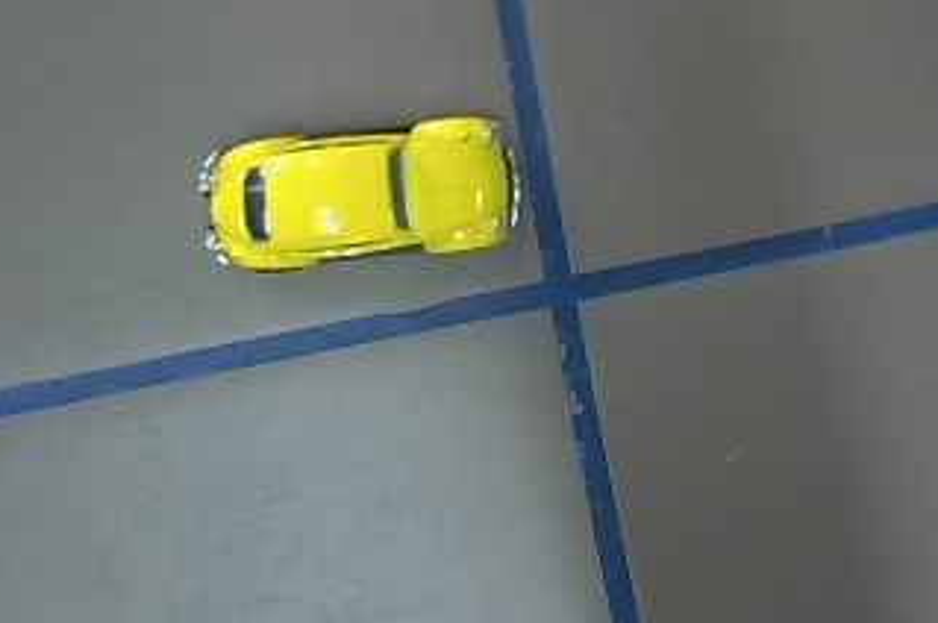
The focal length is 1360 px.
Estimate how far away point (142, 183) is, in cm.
47.2
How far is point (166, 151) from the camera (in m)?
0.47
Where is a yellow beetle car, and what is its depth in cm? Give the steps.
Pixel: (295, 204)
Edges: (209, 210), (519, 177)
Size in the image = sqrt((519 - 209)^2 + (210 - 177)^2) = 312 px
Real size: about 10.5 cm
Distance = focal length * real size / size in the image = 1360 * 10.5 / 312 = 45.8 cm
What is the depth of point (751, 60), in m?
0.48
